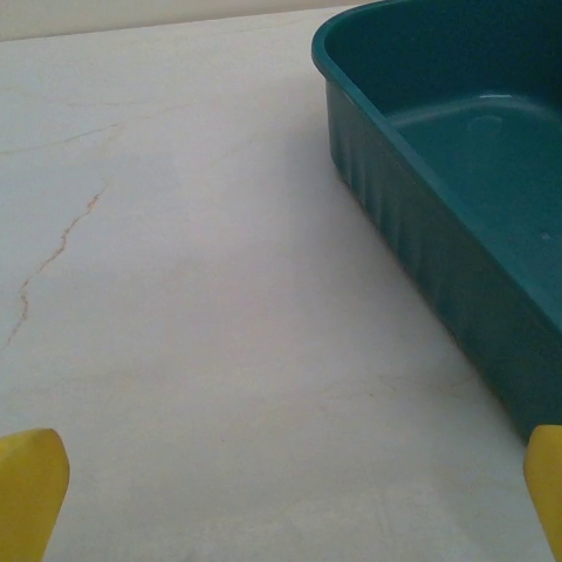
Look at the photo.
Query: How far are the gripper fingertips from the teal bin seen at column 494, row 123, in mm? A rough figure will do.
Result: 242 millimetres
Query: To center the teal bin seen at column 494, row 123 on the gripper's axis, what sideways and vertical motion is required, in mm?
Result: 117 millimetres to the right, 39 millimetres up
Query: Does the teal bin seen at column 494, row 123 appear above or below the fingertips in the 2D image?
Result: above
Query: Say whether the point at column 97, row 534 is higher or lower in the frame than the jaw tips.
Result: lower
